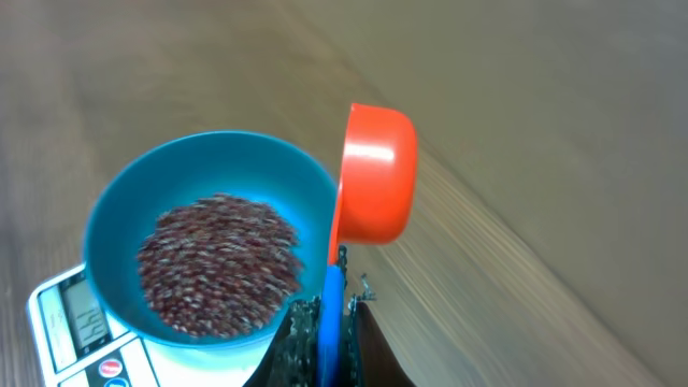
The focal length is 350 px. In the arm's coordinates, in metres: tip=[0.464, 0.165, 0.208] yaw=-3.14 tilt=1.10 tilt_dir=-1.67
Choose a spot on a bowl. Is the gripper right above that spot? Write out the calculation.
Bowl: pixel (244, 165)
Where the gripper would land: (340, 320)
Gap right in the picture ≈ -0.057 m
Gap up in the picture ≈ 0.173 m
Picture right, in the arm's axes = (cos(yaw), sin(yaw)) = (cos(-3.14), sin(-3.14)) = (-1.000, -0.002)
Picture up, in the arm's axes = (-sin(yaw), cos(yaw)) = (0.002, -1.000)
Move = gap right * picture right + gap up * picture up = -0.057 * (-1.000, -0.002) + 0.173 * (0.002, -1.000) = (0.057, -0.173) m
New position = tip + move = (0.464, 0.165) + (0.057, -0.173) = (0.521, -0.008) m
Distance to move = sqrt(0.057^2 + (-0.173)^2) = 0.182 m
Lined up (within 0.02 m)? 0.182 >= 0.02, so no
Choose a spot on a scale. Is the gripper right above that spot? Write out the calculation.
Scale: pixel (94, 354)
Where the gripper would land: (340, 320)
Gap right in the picture ≈ -0.137 m
Gap up in the picture ≈ 0.028 m, after correcting for the viewing angle (in raw pixels, the point is below the landing spot)
Picture right, in the arm's axes = (cos(yaw), sin(yaw)) = (cos(-3.14), sin(-3.14)) = (-1.000, -0.002)
Picture up, in the arm's axes = (-sin(yaw), cos(yaw)) = (0.002, -1.000)
Move = gap right * picture right + gap up * picture up = -0.137 * (-1.000, -0.002) + 0.028 * (0.002, -1.000) = (0.137, -0.028) m
New position = tip + move = (0.464, 0.165) + (0.137, -0.028) = (0.601, 0.137) m
Distance to move = sqrt(0.137^2 + (-0.028)^2) = 0.140 m
Lined up (within 0.02 m)? 0.140 >= 0.02, so no
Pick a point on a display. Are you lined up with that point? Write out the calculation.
Display: pixel (87, 317)
Where the gripper would land: (340, 320)
Gap right in the picture ≈ -0.153 m
Gap up in the picture ≈ 0.053 m
Picture right, in the arm's axes = (cos(yaw), sin(yaw)) = (cos(-3.14), sin(-3.14)) = (-1.000, -0.002)
Picture up, in the arm's axes = (-sin(yaw), cos(yaw)) = (0.002, -1.000)
Move = gap right * picture right + gap up * picture up = -0.153 * (-1.000, -0.002) + 0.053 * (0.002, -1.000) = (0.153, -0.053) m
New position = tip + move = (0.464, 0.165) + (0.153, -0.053) = (0.617, 0.112) m
Distance to move = sqrt(0.153^2 + (-0.053)^2) = 0.162 m
Lined up (within 0.02 m)? 0.162 >= 0.02, so no
